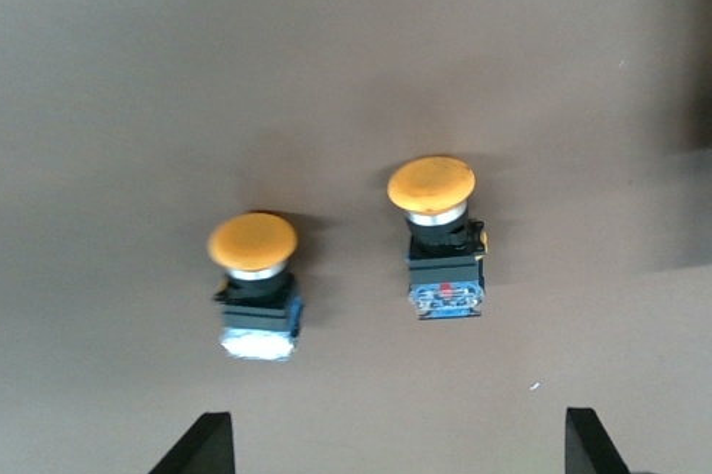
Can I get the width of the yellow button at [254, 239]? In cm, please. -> 4
